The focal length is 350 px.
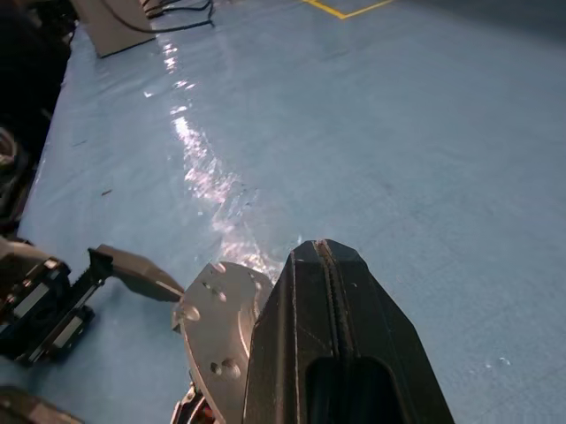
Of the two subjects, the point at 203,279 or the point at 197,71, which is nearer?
the point at 203,279

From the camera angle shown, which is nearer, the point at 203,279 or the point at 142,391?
the point at 203,279

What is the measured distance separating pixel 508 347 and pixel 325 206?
15.1 cm

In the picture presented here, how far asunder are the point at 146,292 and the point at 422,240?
0.610ft

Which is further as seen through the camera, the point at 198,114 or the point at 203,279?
the point at 198,114

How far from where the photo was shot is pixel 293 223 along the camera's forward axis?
27.5 cm

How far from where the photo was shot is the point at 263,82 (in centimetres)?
47.3

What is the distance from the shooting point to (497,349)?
0.18m

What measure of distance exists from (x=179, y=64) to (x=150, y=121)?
18.6cm

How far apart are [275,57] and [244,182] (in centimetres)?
28.4

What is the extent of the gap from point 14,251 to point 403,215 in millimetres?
253

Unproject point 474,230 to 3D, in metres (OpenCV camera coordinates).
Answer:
(0.135, 0.012, 0.241)

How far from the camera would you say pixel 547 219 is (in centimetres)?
23.7

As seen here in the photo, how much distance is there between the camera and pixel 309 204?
28.7 centimetres

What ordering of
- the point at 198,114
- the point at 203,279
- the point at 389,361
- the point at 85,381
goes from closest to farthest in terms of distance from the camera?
the point at 389,361
the point at 203,279
the point at 85,381
the point at 198,114

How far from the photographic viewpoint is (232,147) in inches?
14.80

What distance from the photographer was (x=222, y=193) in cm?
32.2

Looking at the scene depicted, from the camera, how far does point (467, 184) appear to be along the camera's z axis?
27.0 centimetres

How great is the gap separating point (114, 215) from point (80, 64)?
1.917 feet

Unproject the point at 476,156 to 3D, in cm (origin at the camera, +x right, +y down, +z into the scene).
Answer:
(16.3, -4.6, 28.8)

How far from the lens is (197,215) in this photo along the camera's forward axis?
1.005 feet

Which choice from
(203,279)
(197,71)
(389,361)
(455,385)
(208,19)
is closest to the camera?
(389,361)

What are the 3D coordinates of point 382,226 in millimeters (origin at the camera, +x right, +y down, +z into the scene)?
(75, 10, 257)
